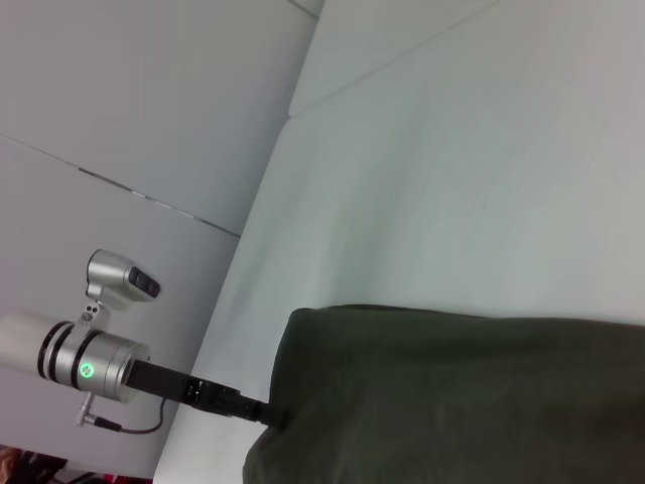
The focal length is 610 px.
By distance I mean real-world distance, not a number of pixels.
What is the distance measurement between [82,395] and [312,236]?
0.476 m

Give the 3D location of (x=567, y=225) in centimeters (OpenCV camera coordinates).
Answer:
(15.5, -1.2, 39.8)

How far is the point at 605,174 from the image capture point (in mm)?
388

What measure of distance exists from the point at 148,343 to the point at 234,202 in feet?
0.895

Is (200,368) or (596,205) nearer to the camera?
(596,205)

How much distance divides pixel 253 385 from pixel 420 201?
0.317 meters

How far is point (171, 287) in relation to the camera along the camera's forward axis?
1013 millimetres

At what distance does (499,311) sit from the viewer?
0.422m

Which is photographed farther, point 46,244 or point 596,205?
point 46,244

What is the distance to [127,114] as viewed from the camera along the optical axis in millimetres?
965

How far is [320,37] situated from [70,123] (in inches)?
16.53

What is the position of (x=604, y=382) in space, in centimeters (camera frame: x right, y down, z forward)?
(14.0, 7.0, 31.3)

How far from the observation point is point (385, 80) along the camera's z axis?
734 mm

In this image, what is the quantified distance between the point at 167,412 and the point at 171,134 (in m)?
0.451

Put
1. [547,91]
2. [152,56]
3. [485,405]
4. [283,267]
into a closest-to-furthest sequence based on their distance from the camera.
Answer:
[485,405] < [547,91] < [283,267] < [152,56]

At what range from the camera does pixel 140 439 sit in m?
0.970

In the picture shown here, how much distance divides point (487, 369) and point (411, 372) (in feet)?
0.260

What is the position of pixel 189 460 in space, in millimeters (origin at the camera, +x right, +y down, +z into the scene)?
(-181, 282, 806)

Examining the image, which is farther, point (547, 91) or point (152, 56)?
point (152, 56)

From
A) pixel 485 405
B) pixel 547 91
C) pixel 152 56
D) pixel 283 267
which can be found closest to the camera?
pixel 485 405

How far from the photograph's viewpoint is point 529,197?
438mm

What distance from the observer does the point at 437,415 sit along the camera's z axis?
0.400 m

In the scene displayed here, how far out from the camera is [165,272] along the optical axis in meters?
1.008
